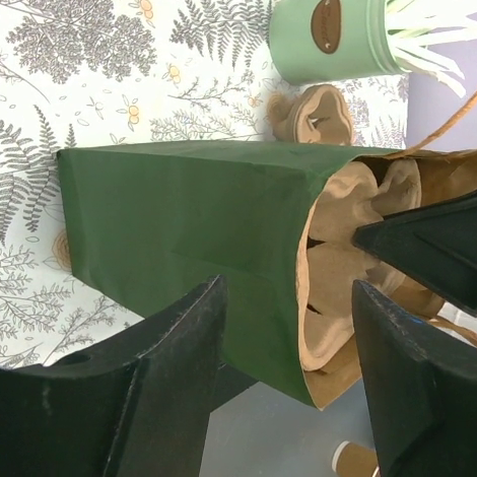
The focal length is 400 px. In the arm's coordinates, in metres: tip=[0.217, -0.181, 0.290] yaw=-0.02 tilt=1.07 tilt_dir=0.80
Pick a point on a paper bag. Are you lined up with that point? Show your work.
Paper bag: at (164, 215)
Where the gripper would land if lowered vertically: (27, 220)
Offset right in the picture: about 0.015 m
Offset up in the picture: about 0.017 m
Picture right, in the arm's axes = (cos(yaw), sin(yaw)) = (cos(-0.02), sin(-0.02)) = (1.000, -0.020)
Picture up, in the arm's axes = (-sin(yaw), cos(yaw)) = (0.020, 1.000)
Move = offset right * picture right + offset up * picture up = 0.015 * (1.000, -0.020) + 0.017 * (0.020, 1.000) = (0.015, 0.017) m
Target = tip + move = (0.217, -0.181) + (0.015, 0.017) = (0.232, -0.164) m
Length of the move = sqrt(0.015^2 + 0.017^2) = 0.023 m
Lined up (within 0.02 m)? 0.023 >= 0.02, so no
